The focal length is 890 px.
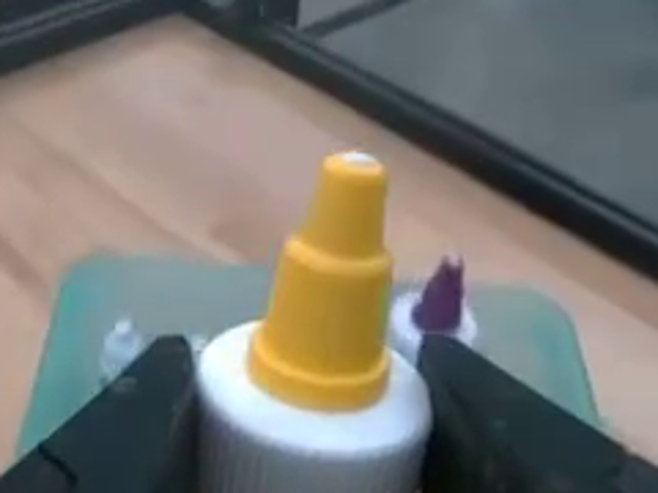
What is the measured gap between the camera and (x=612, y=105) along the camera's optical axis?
2502 mm

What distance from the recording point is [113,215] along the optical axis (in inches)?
17.52

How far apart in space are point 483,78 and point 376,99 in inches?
81.50

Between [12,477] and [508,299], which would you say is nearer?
[12,477]

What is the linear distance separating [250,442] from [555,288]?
378 millimetres

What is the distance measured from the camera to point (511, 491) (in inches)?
2.99

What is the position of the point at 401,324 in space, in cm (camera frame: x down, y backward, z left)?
(2.4, -27.7, -2.1)

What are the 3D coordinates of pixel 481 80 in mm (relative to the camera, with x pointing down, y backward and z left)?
(-460, -2525, -413)

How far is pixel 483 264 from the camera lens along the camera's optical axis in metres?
0.46

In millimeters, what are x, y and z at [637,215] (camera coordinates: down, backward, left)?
(-16, -476, -157)

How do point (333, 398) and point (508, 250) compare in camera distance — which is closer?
point (333, 398)

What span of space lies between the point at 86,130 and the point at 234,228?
11.9cm

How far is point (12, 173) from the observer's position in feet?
1.51

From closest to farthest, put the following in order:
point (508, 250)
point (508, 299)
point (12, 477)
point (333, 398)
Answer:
point (12, 477)
point (333, 398)
point (508, 299)
point (508, 250)

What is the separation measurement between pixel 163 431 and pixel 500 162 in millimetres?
440

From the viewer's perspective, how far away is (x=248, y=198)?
1.549 feet

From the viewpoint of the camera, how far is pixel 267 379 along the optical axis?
0.09 metres

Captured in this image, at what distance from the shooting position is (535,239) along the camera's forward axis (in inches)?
18.82

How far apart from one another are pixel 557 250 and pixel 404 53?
220.6 cm

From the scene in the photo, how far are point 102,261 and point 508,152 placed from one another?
266 millimetres

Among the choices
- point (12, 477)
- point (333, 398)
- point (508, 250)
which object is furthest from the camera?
point (508, 250)

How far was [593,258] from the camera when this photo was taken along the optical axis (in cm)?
47.0

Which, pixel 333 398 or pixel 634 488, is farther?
pixel 333 398
